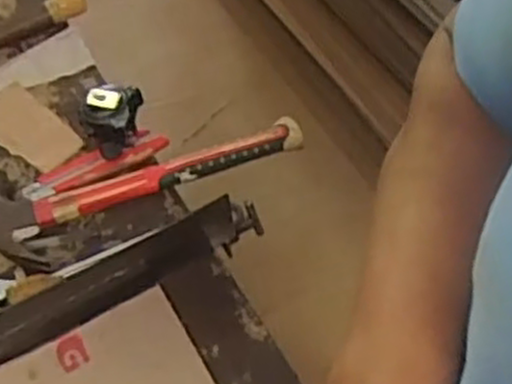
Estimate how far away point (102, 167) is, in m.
0.786
